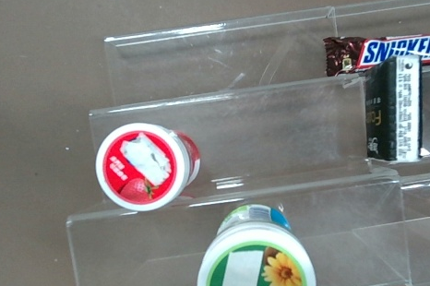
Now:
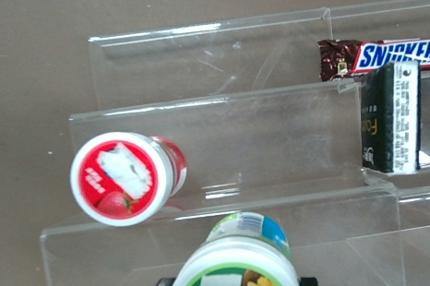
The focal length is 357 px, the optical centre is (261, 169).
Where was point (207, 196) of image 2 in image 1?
[218, 186]
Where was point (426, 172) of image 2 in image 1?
[429, 161]
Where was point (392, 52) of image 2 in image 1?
[395, 48]
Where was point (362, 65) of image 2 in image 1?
[366, 60]
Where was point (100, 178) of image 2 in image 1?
[123, 166]
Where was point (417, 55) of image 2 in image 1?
[419, 51]
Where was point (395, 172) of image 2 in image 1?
[398, 160]
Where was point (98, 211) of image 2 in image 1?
[121, 197]
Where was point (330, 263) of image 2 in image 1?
[338, 246]
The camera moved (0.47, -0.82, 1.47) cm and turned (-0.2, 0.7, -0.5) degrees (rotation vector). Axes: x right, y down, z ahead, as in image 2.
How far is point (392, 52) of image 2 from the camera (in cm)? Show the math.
Same point in image 1: (395, 48)
Lens distortion: small
Corrected for the turn = (395, 48) rotated by (0.2, -0.7, 0.5) degrees = (391, 48)
Shift in y = 48 − 52 = -4 px, too small to triangulate
Depth by eye ≈ 32.2 cm
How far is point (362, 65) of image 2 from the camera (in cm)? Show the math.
Same point in image 1: (366, 60)
Lens distortion: small
Corrected for the turn = (366, 60) rotated by (0.2, -0.7, 0.5) degrees = (362, 60)
Shift in y = 60 − 65 = -5 px, too small to triangulate
Depth by eye ≈ 32.4 cm
